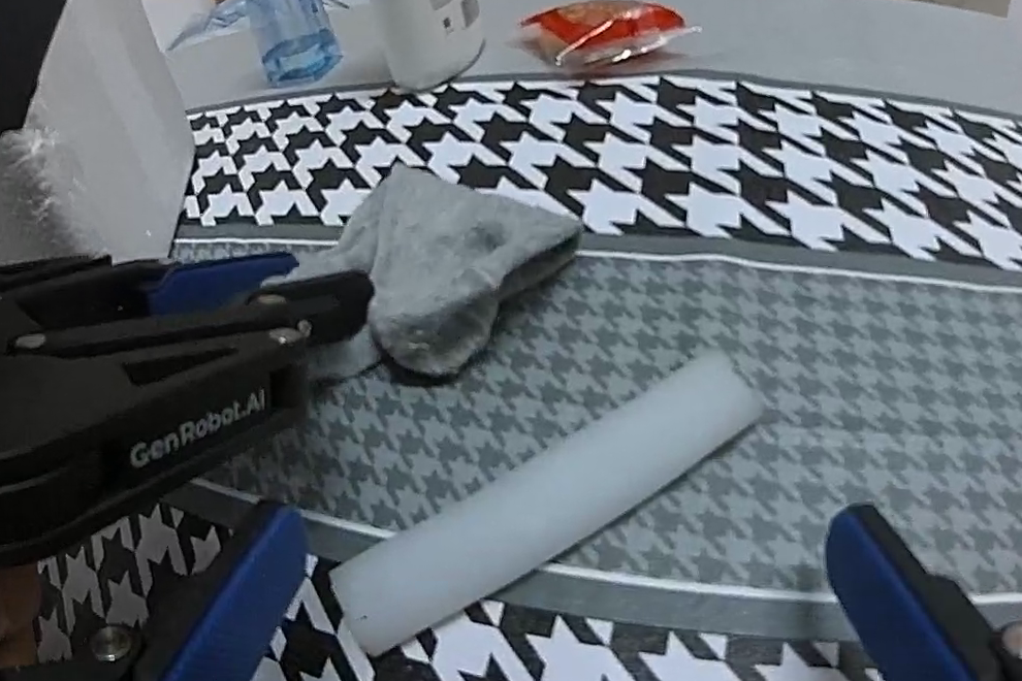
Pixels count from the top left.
<question>Any idea how wide the white foam stick at (491, 538) is? Reply in plain English.</question>
<answer>Roughly 2.1cm.</answer>
<question>Tell me the distance from the camera to the white foam stick at (491, 538). Reply in plain English.</question>
<answer>Roughly 12.9cm.</answer>
